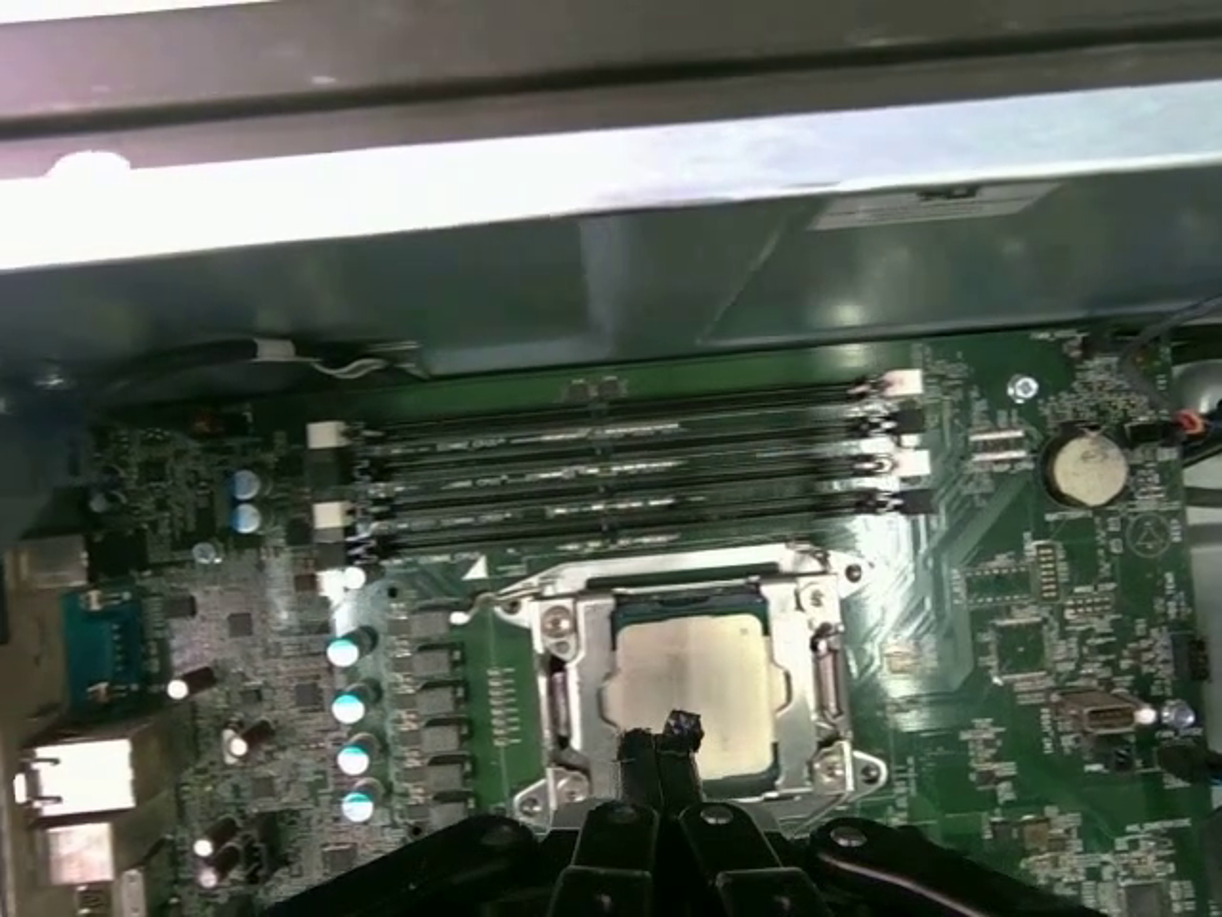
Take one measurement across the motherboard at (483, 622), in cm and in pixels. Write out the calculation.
True size ≈ 31.0 cm
Opposite edges: (62, 622), (1194, 622)
Size in pixels = 1194 - 62 = 1132 px
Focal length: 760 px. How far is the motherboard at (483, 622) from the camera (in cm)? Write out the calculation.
Distance = focal length * true size / size in pixels = 760 * 31.0 / 1132 = 20.8 cm
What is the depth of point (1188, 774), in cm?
20.7
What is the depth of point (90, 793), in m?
0.179
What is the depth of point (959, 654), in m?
0.211
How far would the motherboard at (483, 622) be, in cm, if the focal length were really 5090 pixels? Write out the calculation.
Distance = focal length * true size / size in pixels = 5090 * 31.0 / 1132 = 139.4 cm
